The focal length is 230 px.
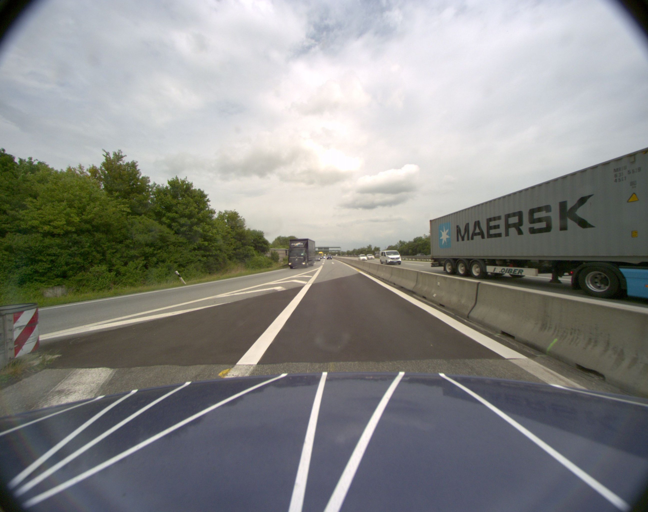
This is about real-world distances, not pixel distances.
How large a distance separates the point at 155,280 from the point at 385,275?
52.2 ft

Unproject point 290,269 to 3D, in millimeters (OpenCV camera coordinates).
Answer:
(-4346, 1337, 28659)

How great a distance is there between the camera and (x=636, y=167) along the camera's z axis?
5.91 m

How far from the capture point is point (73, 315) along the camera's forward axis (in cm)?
787

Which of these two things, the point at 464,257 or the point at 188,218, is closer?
the point at 464,257

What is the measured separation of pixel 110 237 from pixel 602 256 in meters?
23.6

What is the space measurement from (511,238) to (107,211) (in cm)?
2337

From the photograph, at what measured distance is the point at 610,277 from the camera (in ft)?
21.1

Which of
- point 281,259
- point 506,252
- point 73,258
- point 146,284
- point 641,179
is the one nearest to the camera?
point 641,179

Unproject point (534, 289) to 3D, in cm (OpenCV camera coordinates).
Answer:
(807, 120, 877)

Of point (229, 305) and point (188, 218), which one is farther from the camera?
point (188, 218)

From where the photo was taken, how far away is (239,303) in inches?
328

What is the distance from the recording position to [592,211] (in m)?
7.07

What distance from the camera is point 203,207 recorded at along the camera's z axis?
2171 centimetres

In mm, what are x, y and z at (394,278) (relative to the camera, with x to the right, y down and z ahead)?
(3468, 990, 11481)

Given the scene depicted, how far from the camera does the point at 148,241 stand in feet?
54.1

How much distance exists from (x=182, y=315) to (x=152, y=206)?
21364 millimetres

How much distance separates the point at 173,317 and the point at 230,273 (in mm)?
17712

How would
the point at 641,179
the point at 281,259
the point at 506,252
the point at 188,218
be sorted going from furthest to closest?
the point at 281,259 → the point at 188,218 → the point at 506,252 → the point at 641,179

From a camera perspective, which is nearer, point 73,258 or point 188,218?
point 73,258

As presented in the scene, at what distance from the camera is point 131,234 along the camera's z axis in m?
15.7

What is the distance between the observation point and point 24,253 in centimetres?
1149

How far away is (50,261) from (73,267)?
3.24 ft
